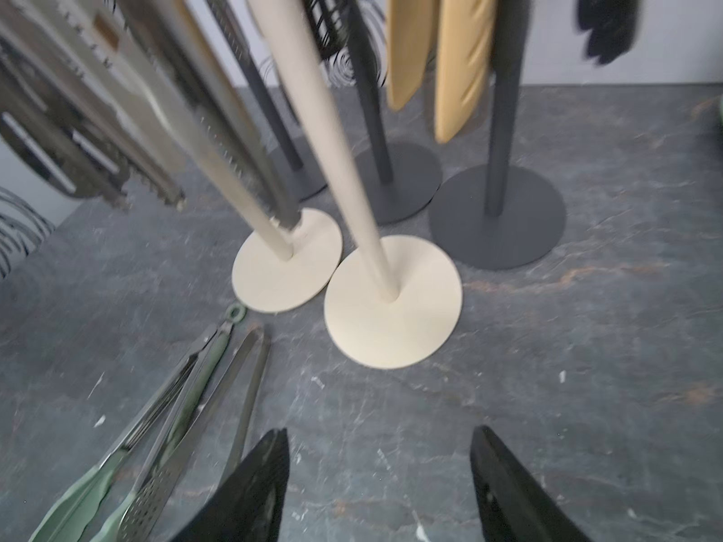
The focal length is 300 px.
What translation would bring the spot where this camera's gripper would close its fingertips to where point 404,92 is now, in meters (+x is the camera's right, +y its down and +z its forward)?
(0.019, -0.149, 0.084)

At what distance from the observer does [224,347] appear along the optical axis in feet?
1.082

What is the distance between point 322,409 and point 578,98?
475 millimetres

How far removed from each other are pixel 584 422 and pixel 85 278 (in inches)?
24.15

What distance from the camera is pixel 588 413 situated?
8.45 inches

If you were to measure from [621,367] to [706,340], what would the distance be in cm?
6.6

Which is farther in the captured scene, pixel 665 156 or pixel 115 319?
pixel 115 319

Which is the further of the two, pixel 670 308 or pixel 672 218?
pixel 672 218

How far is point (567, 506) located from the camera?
193 mm

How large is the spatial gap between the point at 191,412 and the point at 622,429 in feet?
1.196

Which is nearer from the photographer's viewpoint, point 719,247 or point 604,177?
point 719,247

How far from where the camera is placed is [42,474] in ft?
1.032

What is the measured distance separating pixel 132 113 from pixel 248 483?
0.594 ft

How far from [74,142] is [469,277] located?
304 millimetres

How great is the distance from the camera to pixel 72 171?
19.5 centimetres

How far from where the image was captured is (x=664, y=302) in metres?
0.237

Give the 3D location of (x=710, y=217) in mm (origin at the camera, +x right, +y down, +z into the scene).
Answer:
(324, -47, 262)

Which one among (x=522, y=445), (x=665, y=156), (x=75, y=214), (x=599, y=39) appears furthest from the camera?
(x=75, y=214)

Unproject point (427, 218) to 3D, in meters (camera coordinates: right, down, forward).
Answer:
(0.077, -0.057, 0.349)

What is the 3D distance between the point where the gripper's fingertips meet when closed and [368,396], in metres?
0.178

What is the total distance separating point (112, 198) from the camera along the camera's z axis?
0.208 m

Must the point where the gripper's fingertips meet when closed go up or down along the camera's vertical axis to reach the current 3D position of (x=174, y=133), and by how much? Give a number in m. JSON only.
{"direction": "up", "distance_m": 0.122}

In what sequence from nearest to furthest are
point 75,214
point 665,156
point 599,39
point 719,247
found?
1. point 599,39
2. point 719,247
3. point 665,156
4. point 75,214

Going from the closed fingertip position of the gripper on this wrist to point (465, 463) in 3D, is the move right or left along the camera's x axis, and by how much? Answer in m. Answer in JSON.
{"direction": "right", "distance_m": 0.071}

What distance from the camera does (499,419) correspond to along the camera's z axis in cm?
22.9

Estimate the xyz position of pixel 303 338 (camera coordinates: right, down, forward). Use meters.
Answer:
(-0.058, 0.064, 0.312)

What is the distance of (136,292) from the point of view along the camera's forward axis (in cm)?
41.3
